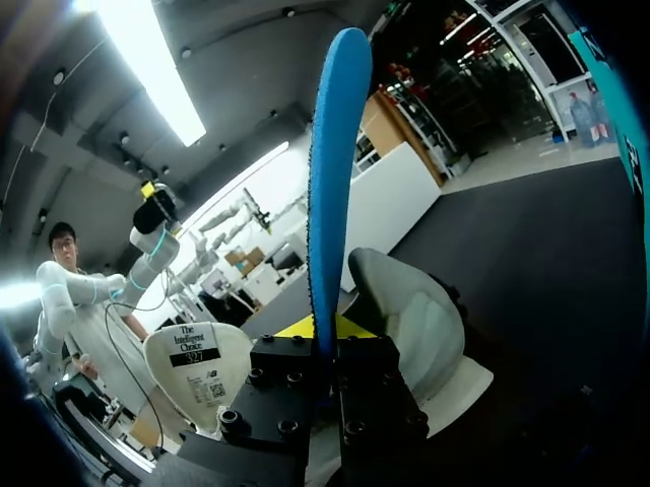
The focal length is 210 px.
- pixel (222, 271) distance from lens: 4.20 metres
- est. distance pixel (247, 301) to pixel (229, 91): 4.09 metres
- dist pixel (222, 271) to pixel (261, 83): 3.87 metres
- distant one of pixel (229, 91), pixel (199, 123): Pixel (229, 91)
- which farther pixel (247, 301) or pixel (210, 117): Pixel (247, 301)
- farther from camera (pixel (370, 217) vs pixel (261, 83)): Pixel (261, 83)
